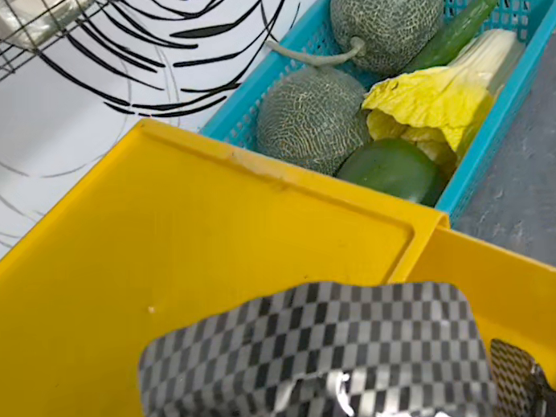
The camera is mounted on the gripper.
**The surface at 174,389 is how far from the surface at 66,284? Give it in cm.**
approx. 19.5 cm

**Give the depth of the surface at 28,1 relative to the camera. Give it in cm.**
approx. 24.7 cm

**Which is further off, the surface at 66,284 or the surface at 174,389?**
the surface at 66,284

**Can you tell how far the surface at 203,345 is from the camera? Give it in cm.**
approx. 10.4 cm

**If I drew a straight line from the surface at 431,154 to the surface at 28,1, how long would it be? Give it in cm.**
approx. 31.8 cm

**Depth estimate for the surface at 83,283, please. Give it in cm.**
approx. 27.5 cm

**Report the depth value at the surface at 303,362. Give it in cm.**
approx. 9.2 cm

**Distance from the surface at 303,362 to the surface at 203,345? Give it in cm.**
approx. 2.2 cm

